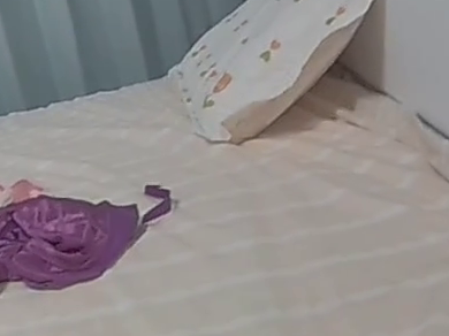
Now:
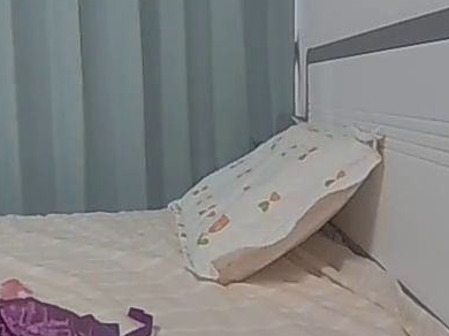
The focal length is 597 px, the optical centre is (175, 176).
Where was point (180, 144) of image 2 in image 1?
[170, 6]
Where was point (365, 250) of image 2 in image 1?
[377, 85]
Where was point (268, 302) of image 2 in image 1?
[286, 154]
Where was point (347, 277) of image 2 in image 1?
[362, 117]
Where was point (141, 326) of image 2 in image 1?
[159, 202]
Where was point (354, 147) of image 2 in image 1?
out of view
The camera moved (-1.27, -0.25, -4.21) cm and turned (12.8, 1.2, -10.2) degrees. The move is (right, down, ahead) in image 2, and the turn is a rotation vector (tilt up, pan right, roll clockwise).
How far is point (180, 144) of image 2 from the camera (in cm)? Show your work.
Same point in image 1: (170, 6)
Lens distortion: small
Corrected for the turn = (170, 6) rotated by (-12.8, -1.2, 10.2) degrees = (175, 144)
Shift in x = 175 - 180 = -5 px, too small to triangulate
Depth ~ 207.1 cm
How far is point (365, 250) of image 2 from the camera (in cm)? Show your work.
Same point in image 1: (377, 85)
Lens distortion: too large to triangulate
Depth ~ 113.0 cm
